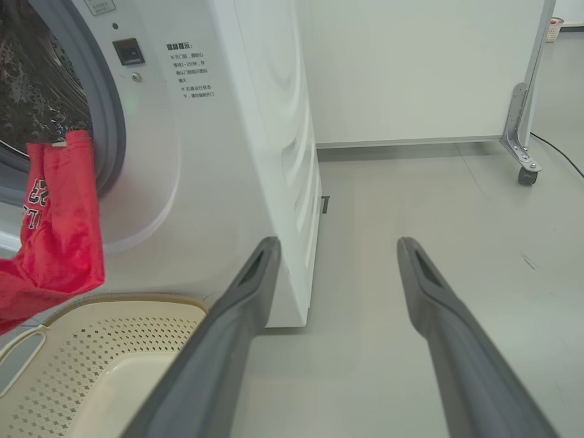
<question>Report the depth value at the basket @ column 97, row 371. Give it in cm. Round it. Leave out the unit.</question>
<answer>51</answer>
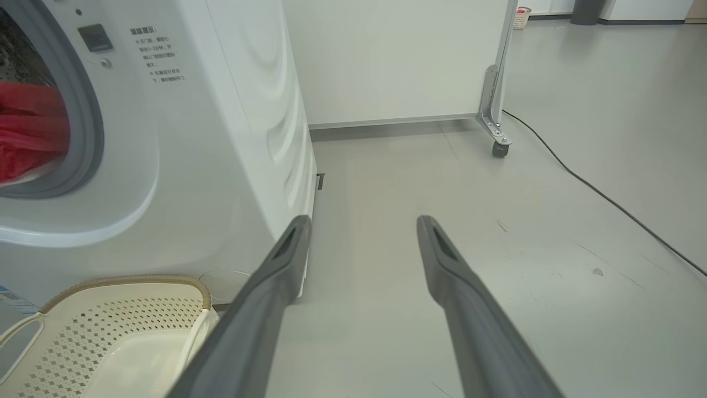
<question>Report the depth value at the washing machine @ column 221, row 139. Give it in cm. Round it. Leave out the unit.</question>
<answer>27</answer>
